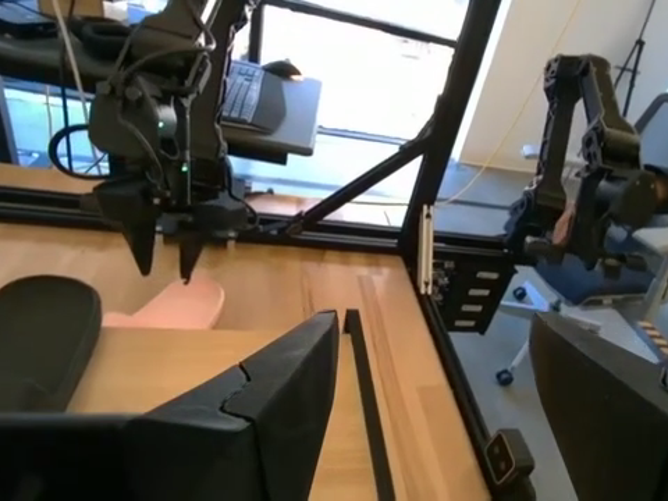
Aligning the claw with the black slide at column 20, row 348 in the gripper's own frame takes 25 cm to the left and 10 cm down.
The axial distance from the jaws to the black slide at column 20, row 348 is 15 cm.
